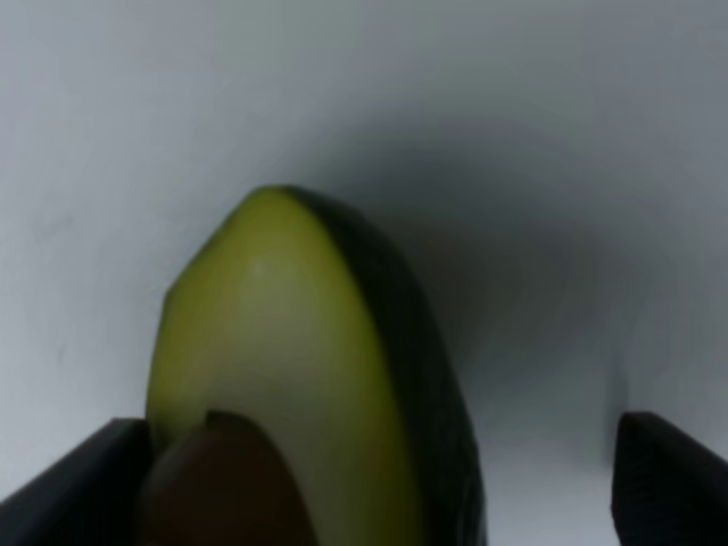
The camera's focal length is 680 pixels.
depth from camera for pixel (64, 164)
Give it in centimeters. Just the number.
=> 13.4
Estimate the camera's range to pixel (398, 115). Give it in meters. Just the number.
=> 0.126
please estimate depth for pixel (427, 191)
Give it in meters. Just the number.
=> 0.129
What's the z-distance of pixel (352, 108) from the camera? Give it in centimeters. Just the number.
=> 12.7
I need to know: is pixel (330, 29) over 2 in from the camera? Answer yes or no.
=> Yes
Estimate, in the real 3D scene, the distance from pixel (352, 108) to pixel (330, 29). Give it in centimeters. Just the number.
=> 1.4
